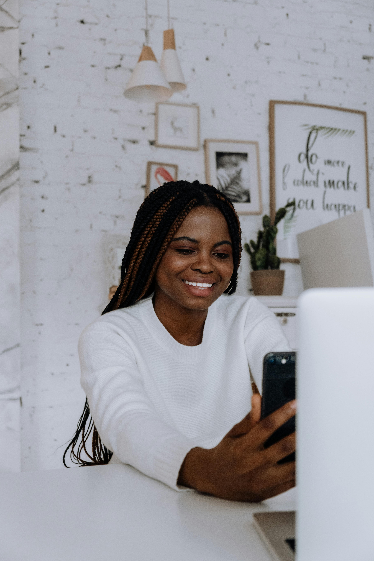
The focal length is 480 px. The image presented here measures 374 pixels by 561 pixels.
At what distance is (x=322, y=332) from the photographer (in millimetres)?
335

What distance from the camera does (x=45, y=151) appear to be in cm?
241

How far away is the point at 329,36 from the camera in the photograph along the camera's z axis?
2.84 metres

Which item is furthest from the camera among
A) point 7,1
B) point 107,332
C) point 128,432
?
point 7,1

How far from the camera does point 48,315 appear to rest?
2.39 m

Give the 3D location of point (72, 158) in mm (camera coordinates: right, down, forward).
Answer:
(-575, -617, 2441)

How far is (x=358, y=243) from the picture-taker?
2057 mm

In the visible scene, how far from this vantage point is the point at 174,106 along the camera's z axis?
2568 mm

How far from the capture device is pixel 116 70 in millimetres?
2506

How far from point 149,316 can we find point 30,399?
1.44 metres

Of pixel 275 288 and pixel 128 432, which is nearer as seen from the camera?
pixel 128 432

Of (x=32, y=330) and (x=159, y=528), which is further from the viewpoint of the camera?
(x=32, y=330)

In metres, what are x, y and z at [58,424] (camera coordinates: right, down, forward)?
(-0.63, 0.71, 2.37)

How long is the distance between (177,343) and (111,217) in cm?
146

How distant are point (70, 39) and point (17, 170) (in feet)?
2.87

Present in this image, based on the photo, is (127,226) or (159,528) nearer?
(159,528)

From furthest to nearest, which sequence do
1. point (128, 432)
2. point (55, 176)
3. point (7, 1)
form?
point (55, 176) → point (7, 1) → point (128, 432)

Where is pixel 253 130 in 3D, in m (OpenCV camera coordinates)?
(0.37, -0.84, 2.71)

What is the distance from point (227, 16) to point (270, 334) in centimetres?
218

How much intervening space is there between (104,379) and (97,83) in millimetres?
2030

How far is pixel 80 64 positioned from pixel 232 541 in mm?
2459

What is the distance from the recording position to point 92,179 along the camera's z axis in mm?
2459

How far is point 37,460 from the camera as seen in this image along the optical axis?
233 centimetres
